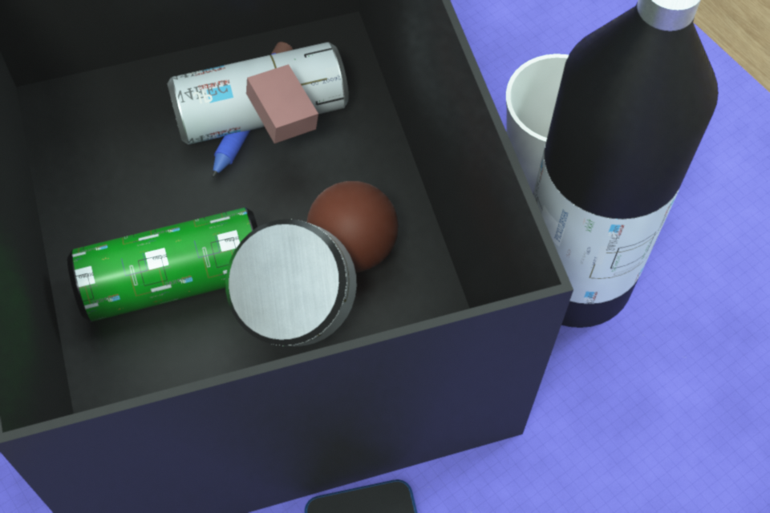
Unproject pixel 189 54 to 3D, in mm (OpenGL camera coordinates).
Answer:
(-162, 168, -932)

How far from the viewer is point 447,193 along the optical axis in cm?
80.0

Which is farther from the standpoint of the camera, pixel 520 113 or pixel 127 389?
pixel 520 113

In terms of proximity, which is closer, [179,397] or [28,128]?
[179,397]

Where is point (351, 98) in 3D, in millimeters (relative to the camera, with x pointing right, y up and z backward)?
(-27, 129, -913)

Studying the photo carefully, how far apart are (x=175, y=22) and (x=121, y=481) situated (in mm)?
416

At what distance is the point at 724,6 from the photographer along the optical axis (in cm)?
205.6

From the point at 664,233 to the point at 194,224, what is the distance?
35.4 cm

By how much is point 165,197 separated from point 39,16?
16.7 cm

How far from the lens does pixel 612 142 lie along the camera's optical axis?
0.619 meters

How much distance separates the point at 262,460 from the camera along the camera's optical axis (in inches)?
26.41

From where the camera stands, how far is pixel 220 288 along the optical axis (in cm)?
80.6

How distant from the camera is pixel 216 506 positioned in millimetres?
719

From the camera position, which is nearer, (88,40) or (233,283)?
(233,283)

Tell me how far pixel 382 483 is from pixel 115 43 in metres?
0.417

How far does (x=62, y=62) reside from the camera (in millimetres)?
905

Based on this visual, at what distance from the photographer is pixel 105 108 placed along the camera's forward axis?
904mm
